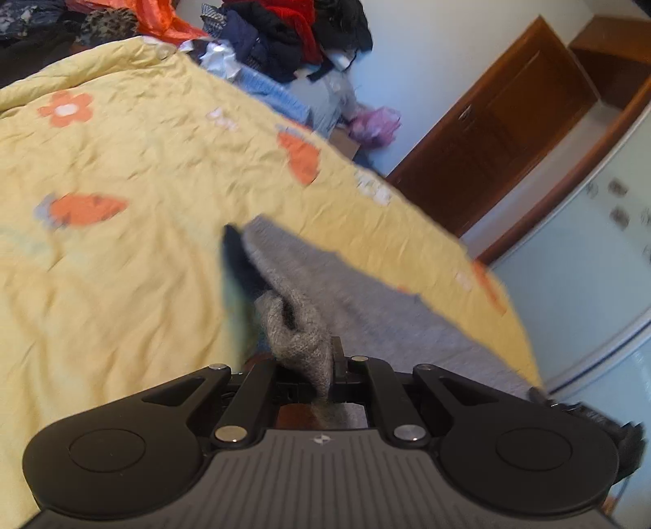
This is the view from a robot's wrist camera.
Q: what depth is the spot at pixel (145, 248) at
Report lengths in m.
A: 0.239m.
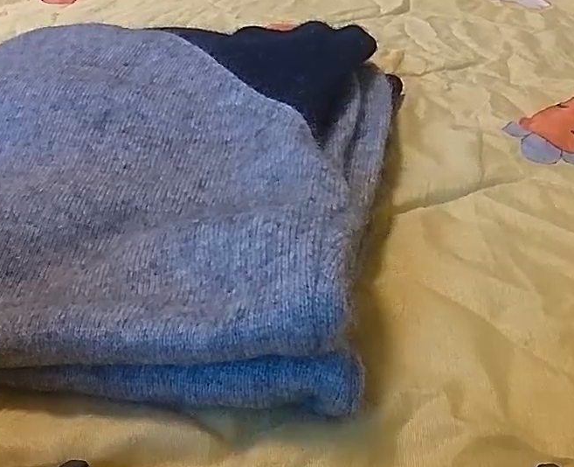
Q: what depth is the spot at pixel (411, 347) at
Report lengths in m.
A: 0.177m.
